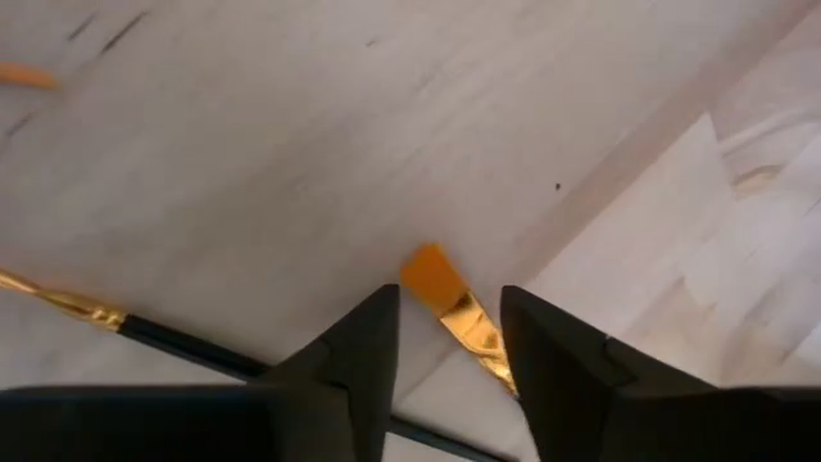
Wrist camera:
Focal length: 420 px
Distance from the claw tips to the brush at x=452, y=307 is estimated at 0.2 in.
